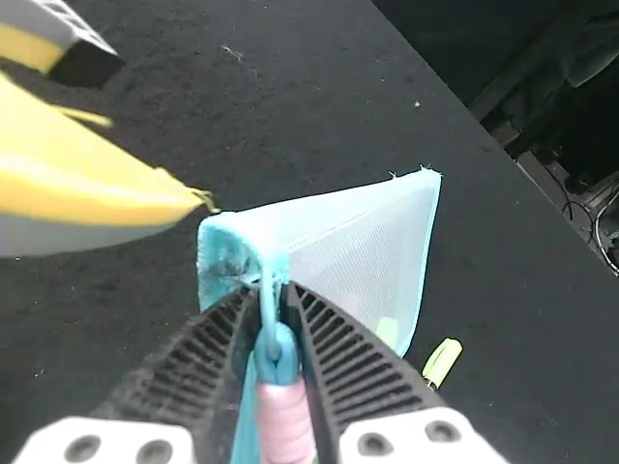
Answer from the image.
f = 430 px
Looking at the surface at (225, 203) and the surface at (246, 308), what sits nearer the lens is the surface at (246, 308).
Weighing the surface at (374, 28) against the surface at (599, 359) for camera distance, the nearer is the surface at (599, 359).
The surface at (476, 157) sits 42.4 cm from the camera.
